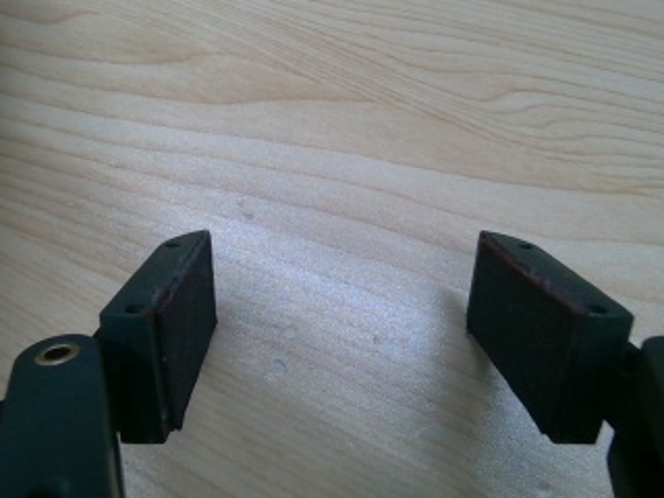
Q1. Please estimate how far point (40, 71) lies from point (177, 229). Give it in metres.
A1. Between point (40, 71) and point (177, 229), the distance is 0.082m.

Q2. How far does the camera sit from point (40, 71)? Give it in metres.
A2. Judging by eye, point (40, 71) is 0.142m from the camera.

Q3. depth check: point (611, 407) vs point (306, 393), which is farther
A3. Between point (306, 393) and point (611, 407), the one that lies farther from the camera is point (306, 393).

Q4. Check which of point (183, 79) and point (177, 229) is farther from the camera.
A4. For point (183, 79) versus point (177, 229), the deeper object is point (183, 79).

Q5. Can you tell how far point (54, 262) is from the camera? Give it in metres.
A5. Seen from the camera, point (54, 262) lies at a depth of 0.109m.

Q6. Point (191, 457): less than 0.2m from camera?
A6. Yes

